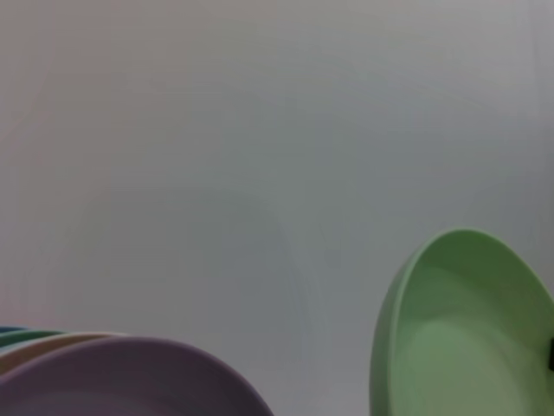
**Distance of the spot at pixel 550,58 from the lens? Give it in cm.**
around 73.7 cm

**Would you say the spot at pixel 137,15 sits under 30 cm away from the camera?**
no

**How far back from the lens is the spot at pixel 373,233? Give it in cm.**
around 57.9 cm

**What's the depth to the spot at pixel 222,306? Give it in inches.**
around 19.4 in

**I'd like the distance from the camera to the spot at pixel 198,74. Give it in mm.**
around 514 mm

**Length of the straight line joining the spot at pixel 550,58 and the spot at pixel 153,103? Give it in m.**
around 0.564 m

